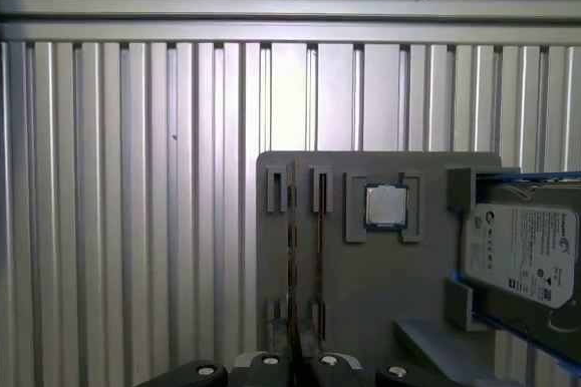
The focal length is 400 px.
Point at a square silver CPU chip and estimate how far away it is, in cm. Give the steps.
Position in the image: (385, 200)
Endpoints: (386, 184), (386, 230)
Span in the image = 230 - 184 = 46 px
Physical span: about 3.7 cm
Depth = focal length * physical span / span in the image = 400 * 3.7 / 46 = 32.2 cm
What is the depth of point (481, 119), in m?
0.334
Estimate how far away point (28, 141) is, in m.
0.335
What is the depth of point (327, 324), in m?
0.318
